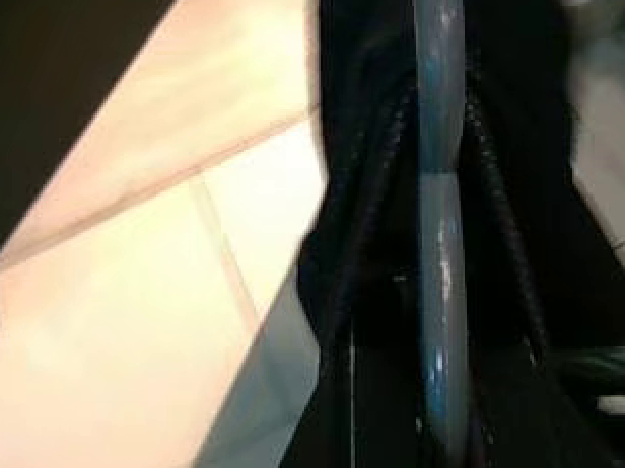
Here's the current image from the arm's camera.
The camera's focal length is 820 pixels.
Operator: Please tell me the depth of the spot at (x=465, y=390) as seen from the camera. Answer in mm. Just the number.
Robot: 75
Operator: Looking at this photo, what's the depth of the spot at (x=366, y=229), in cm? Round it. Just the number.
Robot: 9
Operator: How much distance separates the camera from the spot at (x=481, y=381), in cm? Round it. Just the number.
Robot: 8
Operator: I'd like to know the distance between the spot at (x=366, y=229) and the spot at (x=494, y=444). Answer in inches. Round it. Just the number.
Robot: 1
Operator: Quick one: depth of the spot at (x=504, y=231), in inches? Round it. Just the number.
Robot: 3
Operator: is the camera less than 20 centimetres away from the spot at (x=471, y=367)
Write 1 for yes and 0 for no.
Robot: 1
